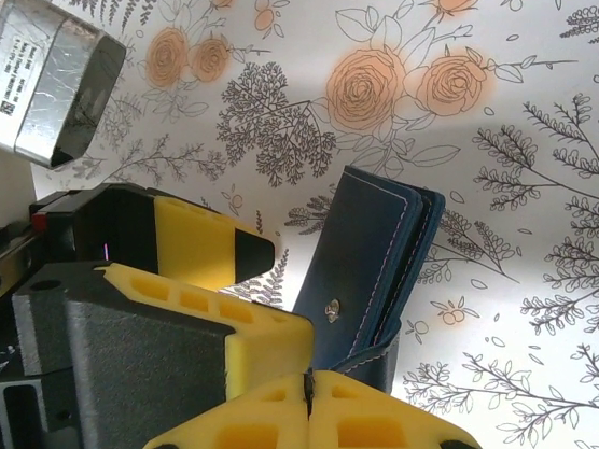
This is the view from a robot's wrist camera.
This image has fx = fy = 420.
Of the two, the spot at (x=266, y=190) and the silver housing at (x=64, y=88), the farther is the spot at (x=266, y=190).
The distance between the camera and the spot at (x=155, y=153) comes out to 27.8 cm.
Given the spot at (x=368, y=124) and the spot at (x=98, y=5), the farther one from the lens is the spot at (x=98, y=5).
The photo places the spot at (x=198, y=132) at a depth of 25.8 cm.
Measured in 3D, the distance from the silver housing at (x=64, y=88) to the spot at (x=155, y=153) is 16.2 cm.
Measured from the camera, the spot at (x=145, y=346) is 9.3 cm away.
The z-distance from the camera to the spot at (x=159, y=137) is 27.6 cm.
